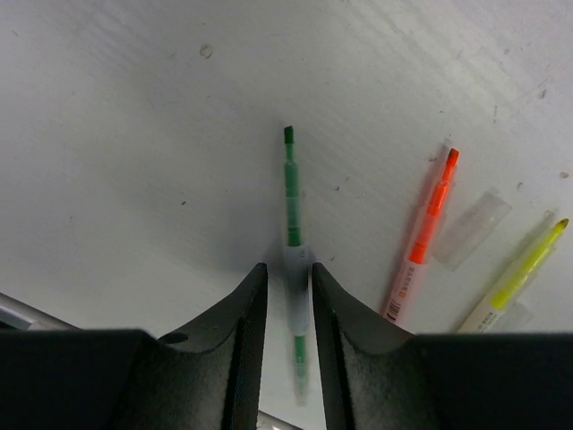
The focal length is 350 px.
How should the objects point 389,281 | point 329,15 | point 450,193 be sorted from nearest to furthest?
1. point 329,15
2. point 450,193
3. point 389,281

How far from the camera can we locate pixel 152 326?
170mm

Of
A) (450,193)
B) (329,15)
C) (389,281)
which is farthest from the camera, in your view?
(389,281)

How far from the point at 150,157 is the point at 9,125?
0.051 meters

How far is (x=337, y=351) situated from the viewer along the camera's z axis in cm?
7.2

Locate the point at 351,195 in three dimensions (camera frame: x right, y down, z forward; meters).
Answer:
(0.022, -0.009, 0.135)

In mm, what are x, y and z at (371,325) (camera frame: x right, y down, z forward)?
(18, 24, 82)

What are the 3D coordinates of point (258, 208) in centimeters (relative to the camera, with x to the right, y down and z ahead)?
(-1.4, -0.5, 13.8)

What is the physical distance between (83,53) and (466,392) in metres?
0.136

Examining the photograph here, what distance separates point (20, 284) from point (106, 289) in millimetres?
40

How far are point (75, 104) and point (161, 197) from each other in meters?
0.043

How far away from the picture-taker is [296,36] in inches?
4.30

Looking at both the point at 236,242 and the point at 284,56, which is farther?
the point at 236,242

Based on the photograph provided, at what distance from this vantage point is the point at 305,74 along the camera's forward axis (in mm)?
115

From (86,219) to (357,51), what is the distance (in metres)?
0.122

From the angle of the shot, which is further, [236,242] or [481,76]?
[236,242]

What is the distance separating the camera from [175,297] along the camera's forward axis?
0.161 m

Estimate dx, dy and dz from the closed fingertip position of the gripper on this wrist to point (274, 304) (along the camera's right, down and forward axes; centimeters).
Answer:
(-0.7, 2.0, 1.2)

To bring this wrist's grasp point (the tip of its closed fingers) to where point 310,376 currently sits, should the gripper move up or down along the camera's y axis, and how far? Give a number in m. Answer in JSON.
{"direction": "down", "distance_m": 0.064}

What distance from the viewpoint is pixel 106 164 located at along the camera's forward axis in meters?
0.131

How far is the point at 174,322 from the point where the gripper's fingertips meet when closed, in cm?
6.7

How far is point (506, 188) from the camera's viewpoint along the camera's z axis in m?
0.132

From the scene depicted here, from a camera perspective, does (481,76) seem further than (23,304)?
No

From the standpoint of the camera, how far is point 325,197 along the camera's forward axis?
0.135 m

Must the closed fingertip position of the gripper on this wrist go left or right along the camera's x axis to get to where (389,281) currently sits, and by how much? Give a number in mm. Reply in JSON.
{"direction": "right", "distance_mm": 44}

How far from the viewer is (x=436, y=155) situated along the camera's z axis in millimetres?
126

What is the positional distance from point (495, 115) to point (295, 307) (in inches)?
4.35
